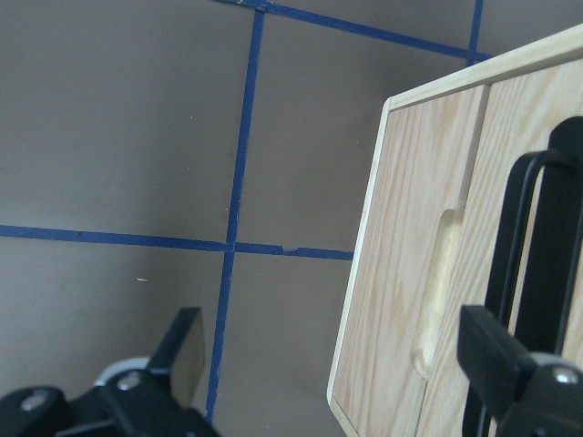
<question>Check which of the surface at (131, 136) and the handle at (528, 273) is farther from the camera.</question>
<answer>the surface at (131, 136)</answer>
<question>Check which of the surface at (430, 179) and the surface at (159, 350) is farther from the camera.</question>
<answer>the surface at (430, 179)</answer>
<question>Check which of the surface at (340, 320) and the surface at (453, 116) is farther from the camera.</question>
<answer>the surface at (340, 320)</answer>
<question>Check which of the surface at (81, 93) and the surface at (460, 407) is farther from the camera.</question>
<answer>the surface at (81, 93)</answer>
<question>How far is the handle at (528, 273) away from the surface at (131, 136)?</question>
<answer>about 13.3 inches</answer>
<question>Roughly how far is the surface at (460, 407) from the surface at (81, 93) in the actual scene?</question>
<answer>about 15.3 inches</answer>
